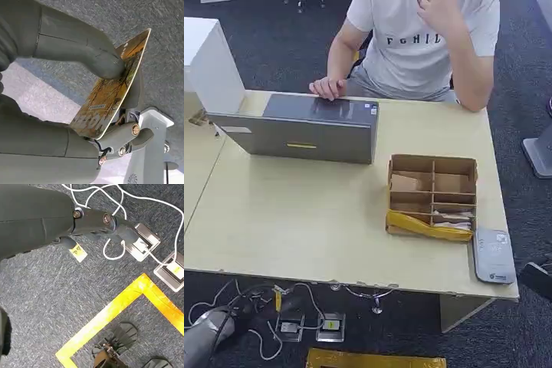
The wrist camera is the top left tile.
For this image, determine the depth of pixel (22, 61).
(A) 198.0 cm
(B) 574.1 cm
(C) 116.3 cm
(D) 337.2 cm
C
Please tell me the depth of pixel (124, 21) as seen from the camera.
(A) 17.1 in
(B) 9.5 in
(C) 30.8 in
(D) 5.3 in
C
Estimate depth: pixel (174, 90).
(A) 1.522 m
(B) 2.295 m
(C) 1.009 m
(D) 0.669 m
C
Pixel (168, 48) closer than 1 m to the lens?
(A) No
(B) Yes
B
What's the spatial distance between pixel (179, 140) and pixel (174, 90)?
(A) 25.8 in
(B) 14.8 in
A
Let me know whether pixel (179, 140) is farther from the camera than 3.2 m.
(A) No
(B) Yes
A
